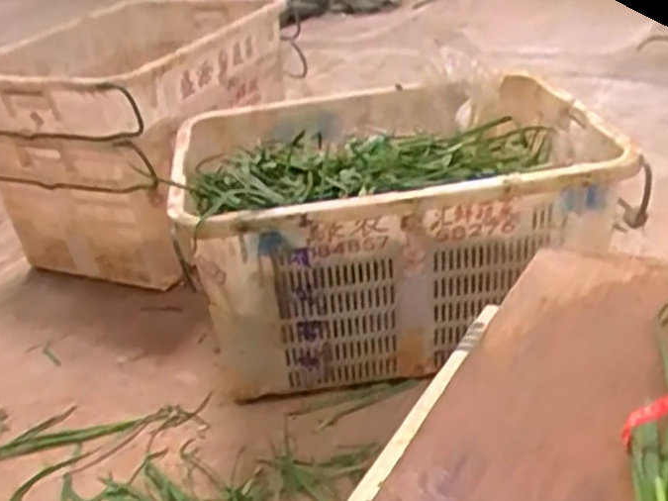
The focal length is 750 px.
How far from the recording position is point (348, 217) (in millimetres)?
1025

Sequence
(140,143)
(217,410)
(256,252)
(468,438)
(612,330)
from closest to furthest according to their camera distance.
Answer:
(468,438)
(612,330)
(256,252)
(217,410)
(140,143)

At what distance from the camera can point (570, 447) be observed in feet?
1.825

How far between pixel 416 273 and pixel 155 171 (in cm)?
56.7

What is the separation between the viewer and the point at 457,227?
3.484ft

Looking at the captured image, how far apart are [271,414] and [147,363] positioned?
29.8 cm

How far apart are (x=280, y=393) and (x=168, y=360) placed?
26.1 centimetres

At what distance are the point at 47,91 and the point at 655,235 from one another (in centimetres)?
120.6

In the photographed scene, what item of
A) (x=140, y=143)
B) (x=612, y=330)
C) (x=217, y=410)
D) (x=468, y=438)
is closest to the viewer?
(x=468, y=438)

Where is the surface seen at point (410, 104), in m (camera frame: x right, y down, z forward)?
(0.142, -0.273, 1.405)

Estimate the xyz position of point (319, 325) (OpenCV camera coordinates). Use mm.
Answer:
(-23, 112, 1122)

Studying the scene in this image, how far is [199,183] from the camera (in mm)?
1251

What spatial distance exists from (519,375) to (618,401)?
7.8cm

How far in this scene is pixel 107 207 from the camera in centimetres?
144.4

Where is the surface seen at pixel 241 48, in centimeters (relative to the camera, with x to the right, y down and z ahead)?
(-20.0, -44.0, 161.5)

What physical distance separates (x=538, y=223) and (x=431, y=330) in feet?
0.745

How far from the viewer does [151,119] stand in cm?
137.4

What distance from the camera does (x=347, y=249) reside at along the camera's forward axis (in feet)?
3.471

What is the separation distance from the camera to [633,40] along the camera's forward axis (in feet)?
8.676

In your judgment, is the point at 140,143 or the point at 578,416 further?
the point at 140,143

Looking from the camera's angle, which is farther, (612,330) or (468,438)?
(612,330)

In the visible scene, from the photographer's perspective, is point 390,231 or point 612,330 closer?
point 612,330

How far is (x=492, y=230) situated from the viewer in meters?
1.065
